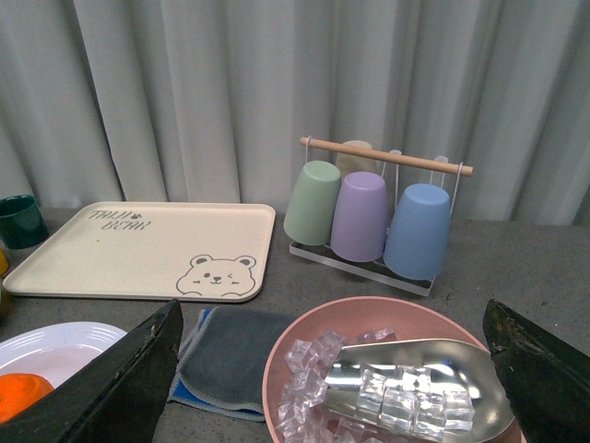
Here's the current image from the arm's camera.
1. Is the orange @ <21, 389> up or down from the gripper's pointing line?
Down.
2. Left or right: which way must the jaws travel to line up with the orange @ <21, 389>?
Left.
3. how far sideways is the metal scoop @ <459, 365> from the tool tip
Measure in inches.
Right 5.0 inches.
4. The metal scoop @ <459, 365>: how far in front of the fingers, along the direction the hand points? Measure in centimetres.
Approx. 12.9 centimetres.
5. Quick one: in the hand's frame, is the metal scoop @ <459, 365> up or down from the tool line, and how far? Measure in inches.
Down 7.1 inches.
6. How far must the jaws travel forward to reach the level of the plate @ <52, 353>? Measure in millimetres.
Approx. 212 millimetres.
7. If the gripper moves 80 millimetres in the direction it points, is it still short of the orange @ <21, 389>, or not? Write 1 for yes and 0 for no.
1
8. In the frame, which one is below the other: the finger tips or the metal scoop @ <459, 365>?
The metal scoop @ <459, 365>.
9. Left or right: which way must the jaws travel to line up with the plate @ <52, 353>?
Left.
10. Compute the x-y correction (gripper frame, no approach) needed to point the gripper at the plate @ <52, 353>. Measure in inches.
Left 11.4 inches, down 10.5 inches.
